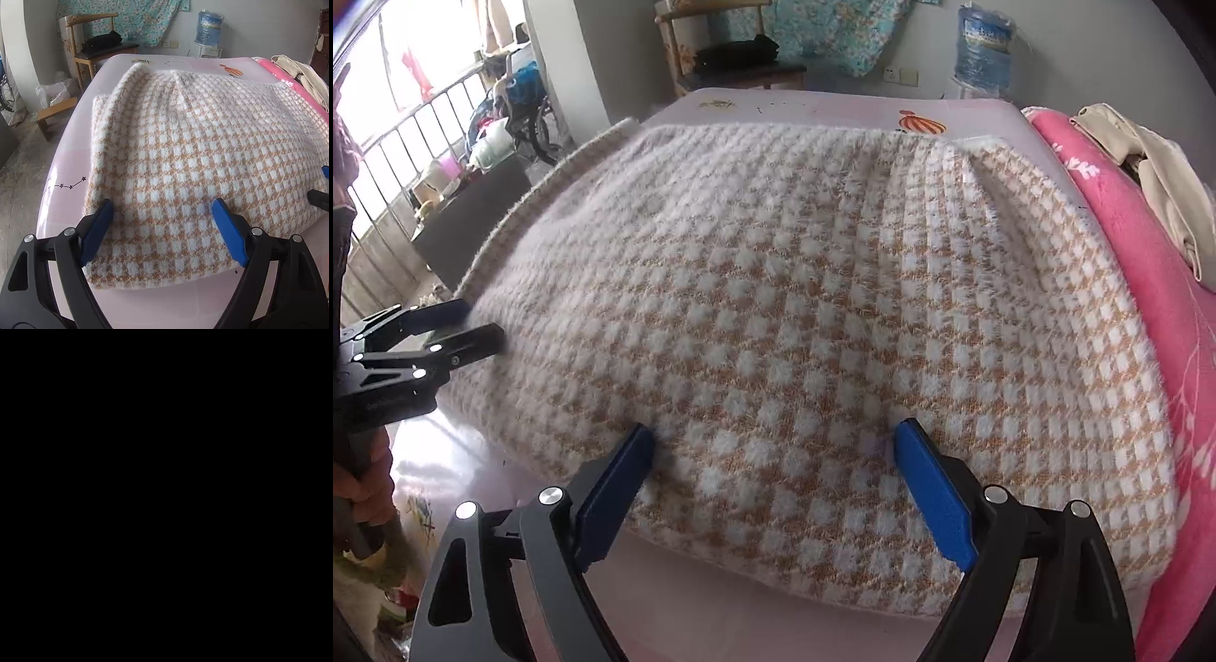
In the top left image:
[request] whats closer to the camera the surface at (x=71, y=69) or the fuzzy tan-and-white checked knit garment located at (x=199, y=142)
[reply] the fuzzy tan-and-white checked knit garment located at (x=199, y=142)
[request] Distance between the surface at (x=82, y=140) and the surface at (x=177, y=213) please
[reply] 16.3 centimetres
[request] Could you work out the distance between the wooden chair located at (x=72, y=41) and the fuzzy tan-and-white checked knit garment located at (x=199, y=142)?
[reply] 125.2 centimetres
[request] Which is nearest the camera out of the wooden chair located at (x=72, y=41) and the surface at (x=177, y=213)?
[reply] the surface at (x=177, y=213)
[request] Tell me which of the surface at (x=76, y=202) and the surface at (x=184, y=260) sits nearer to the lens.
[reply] the surface at (x=184, y=260)
